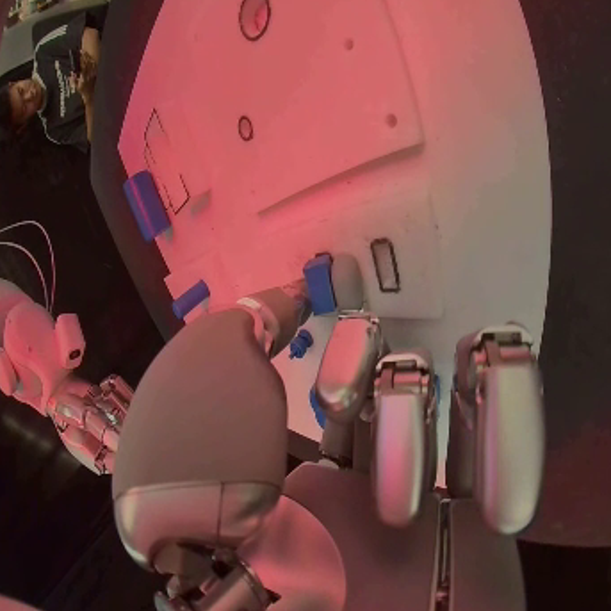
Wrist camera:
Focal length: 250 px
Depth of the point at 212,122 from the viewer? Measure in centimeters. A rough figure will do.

Approximately 15 cm.

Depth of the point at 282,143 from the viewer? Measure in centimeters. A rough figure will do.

Approximately 12 cm.

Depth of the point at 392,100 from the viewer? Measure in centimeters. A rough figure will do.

Approximately 8 cm.

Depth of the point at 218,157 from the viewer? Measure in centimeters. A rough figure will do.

Approximately 16 cm.

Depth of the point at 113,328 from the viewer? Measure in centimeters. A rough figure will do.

Approximately 79 cm.

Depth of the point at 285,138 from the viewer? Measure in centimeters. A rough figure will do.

Approximately 12 cm.

